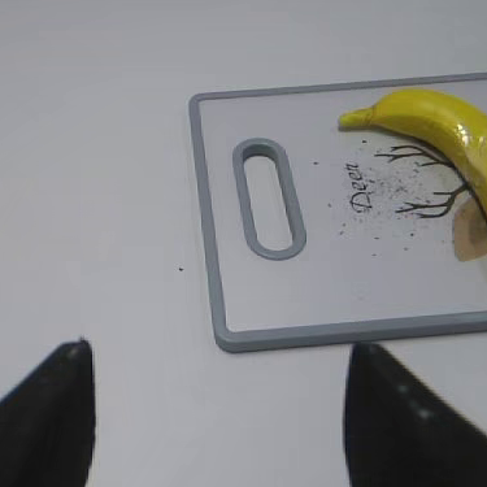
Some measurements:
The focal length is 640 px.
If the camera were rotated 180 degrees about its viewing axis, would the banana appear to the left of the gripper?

yes

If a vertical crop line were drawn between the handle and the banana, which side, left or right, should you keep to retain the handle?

left

